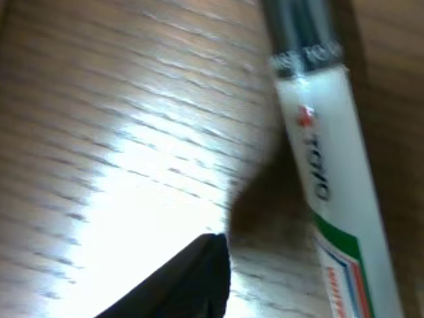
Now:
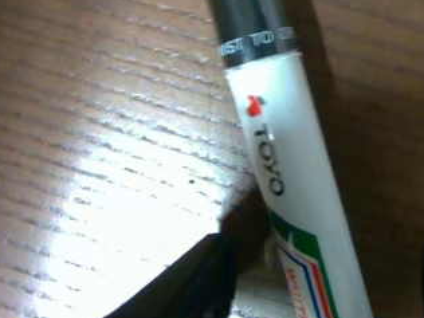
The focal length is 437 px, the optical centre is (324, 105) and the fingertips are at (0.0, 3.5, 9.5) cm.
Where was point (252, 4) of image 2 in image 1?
[307, 21]
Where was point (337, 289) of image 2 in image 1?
[373, 285]
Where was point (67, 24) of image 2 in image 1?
[119, 30]
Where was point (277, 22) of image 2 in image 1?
[327, 37]
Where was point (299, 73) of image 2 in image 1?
[347, 88]
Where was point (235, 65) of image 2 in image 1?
[285, 76]
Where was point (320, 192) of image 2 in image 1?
[361, 198]
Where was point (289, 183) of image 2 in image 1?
[334, 189]
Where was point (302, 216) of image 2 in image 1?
[345, 220]
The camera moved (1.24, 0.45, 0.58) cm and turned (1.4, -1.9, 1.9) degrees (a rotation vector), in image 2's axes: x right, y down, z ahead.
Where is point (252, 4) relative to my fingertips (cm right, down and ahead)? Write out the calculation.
In image 1: (307, 21)
Lens distortion: small
Corrected for the turn = (307, 21) rotated by (-1.4, 1.9, -1.9) degrees = (319, 32)
Disparity in x = 319 - 252 = 67 px
Pixels from centre = 319 - 324 = -5 px
Depth = (focal length * move right - pixels from centre * move ahead) / disparity = (437 * 1.24 - (-5) * 0.58) / 67 = (541.88 - (-2.9)) / 67 = 544.78 / 67 = 8.1 cm
Right of the camera = (x - centre x) * depth / focal length = (252 - 324) * 8.1 / 437 = -1.3 cm
Down from the camera = (y - centre y) * depth / focal length = (4 - 105) * 8.1 / 437 = -1.9 cm
From the fingertips = (right, down, depth) - fingertips = (-1.3, -1.9, 8.1) - (0.0, 3.5, 9.5) = (-1.3, -5.4, -1.4) cm
Is that point where the fingertips would close? no
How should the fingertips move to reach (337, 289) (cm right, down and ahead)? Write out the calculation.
In image 1: (373, 285)
Lens distortion: small
Corrected for the turn = (373, 285) rotated by (-1.4, 1.9, -1.9) degrees = (395, 296)
Disparity in x = 395 - 337 = 58 px
Pixels from centre = 395 - 324 = 71 px
Depth = (focal length * move right - pixels from centre * move ahead) / disparity = (437 * 1.24 - 71 * 0.58) / 58 = (541.88 - 41.18) / 58 = 500.7 / 58 = 8.6 cm
Right of the camera = (x - centre x) * depth / focal length = (337 - 324) * 8.6 / 437 = 0.3 cm
Down from the camera = (y - centre y) * depth / focal length = (289 - 105) * 8.6 / 437 = 3.6 cm
From the fingertips = (right, down, depth) - fingertips = (0.3, 3.6, 8.6) - (0.0, 3.5, 9.5) = (0.3, 0.1, -0.9) cm
Is that point where the fingertips would close? yes
